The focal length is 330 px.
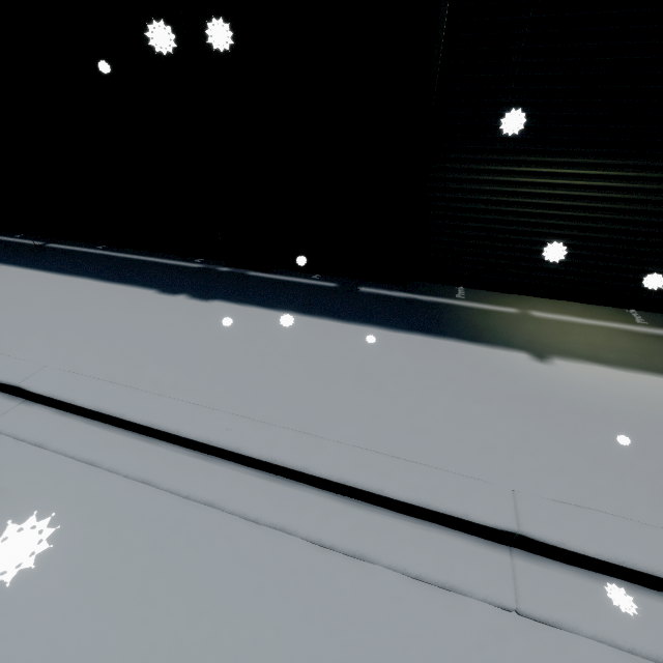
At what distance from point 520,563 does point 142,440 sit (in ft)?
11.1

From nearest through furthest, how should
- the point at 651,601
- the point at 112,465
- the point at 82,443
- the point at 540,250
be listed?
the point at 651,601 < the point at 112,465 < the point at 82,443 < the point at 540,250

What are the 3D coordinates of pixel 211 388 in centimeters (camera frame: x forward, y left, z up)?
(361, 130, -63)

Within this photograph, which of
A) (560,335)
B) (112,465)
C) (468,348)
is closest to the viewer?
(112,465)

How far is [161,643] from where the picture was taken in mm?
2070

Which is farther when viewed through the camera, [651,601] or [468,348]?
[468,348]

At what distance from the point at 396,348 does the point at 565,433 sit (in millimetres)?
1939

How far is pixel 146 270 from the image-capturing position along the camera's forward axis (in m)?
6.34

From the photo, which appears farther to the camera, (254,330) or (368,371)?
(254,330)

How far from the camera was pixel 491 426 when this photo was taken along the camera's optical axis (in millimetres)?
3209

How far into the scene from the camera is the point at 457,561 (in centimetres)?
240

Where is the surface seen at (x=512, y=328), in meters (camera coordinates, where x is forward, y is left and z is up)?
(4.71, -2.57, 0.04)

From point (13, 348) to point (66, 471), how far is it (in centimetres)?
224

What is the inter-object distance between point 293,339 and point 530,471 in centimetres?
293

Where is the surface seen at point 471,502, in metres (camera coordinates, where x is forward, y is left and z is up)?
(2.53, -1.07, -1.31)

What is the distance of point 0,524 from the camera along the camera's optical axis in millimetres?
2664

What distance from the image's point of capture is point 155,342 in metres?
4.33

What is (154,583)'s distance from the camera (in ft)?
7.64

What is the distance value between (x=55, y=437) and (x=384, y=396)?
10.9 ft

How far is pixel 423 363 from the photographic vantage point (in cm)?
402

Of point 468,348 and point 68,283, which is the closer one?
point 468,348

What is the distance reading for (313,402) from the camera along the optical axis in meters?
3.45

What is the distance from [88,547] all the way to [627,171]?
7.14m
